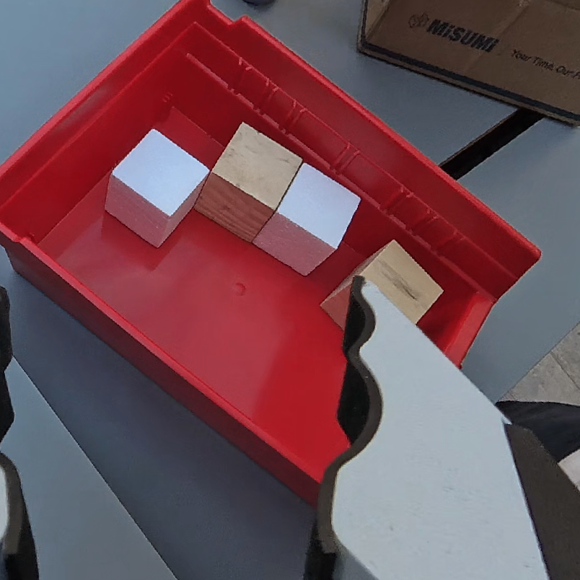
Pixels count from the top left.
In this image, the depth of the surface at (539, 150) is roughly 23.6 in.
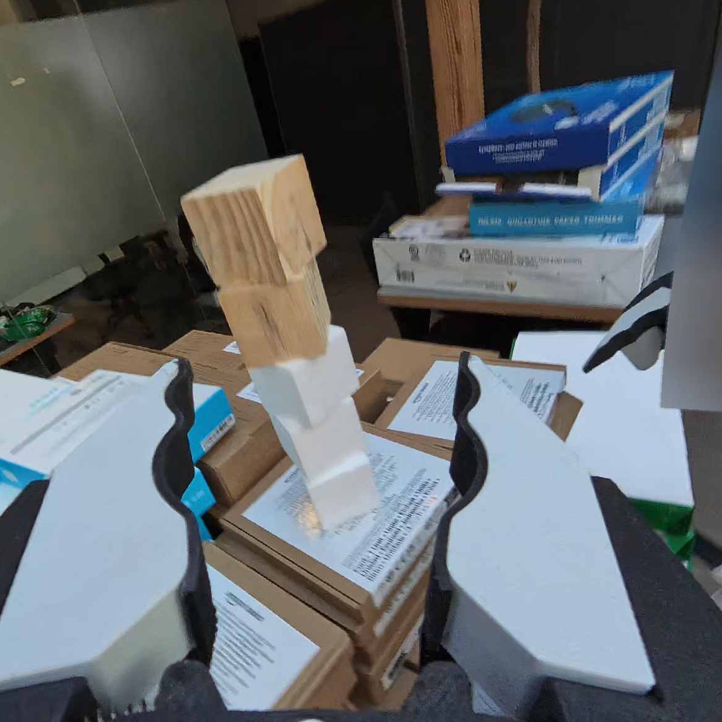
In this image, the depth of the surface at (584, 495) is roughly 3.4 in.
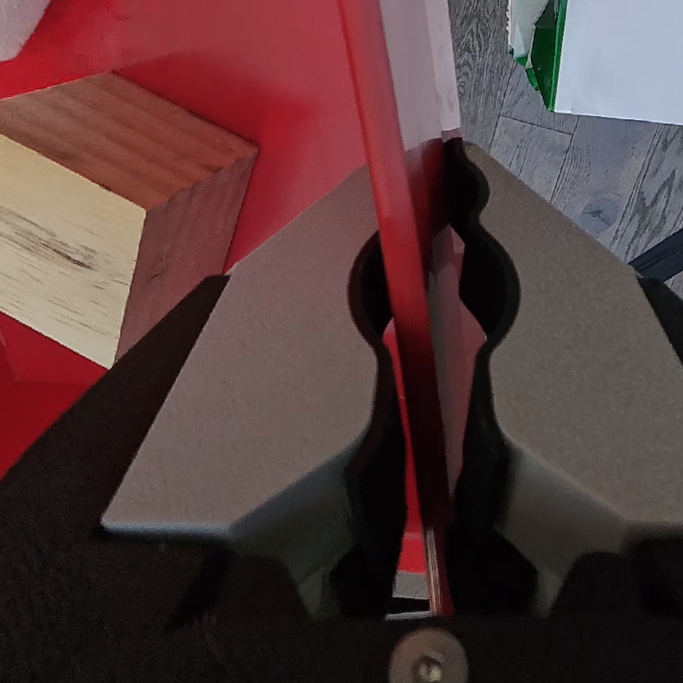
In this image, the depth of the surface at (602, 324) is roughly 3.3 in.
